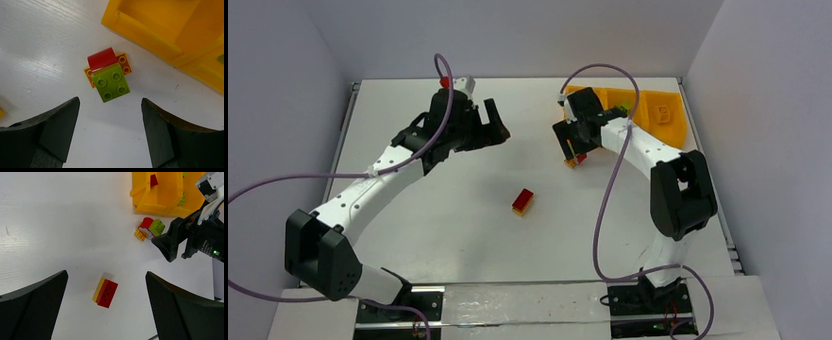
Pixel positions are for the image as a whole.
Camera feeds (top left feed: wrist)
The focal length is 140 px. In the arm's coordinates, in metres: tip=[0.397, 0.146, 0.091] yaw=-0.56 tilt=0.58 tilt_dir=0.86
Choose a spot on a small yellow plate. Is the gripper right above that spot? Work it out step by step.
Small yellow plate: pixel (124, 64)
Going straight down, the gripper lands at: (109, 100)
Gap right in the picture ≈ 0.024 m
Gap up in the picture ≈ 0.029 m
Picture right, in the arm's axes = (cos(yaw), sin(yaw)) = (cos(-0.56), sin(-0.56)) = (0.847, -0.531)
Picture up, in the arm's axes = (-sin(yaw), cos(yaw)) = (0.531, 0.847)
Move = gap right × picture right + gap up × picture up = 0.024 × (0.847, -0.531) + 0.029 × (0.531, 0.847) = (0.036, 0.012) m
Goal = tip + move = (0.397, 0.146) + (0.036, 0.012) = (0.433, 0.158) m
Distance to move = √(0.036² + 0.012²) = 0.038 m
Lined up (within 0.02 m)? 0.038 ≥ 0.02, so no
